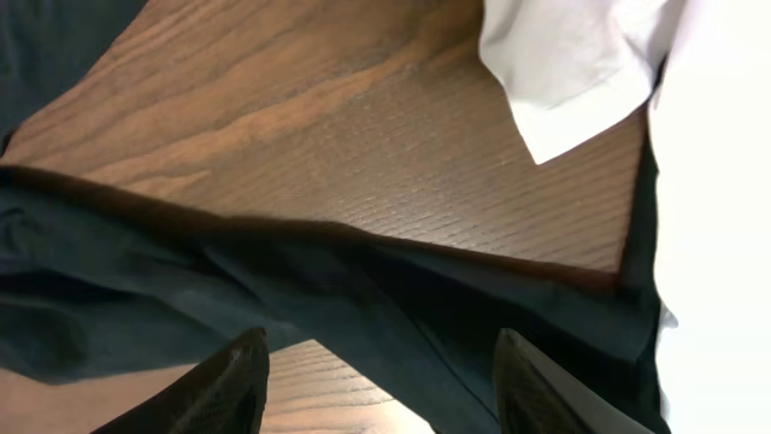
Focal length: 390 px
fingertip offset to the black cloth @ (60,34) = 194 millimetres left, 73 millimetres up, 183 millimetres forward.
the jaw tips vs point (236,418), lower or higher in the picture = Higher.
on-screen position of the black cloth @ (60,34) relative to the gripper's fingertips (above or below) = Above.
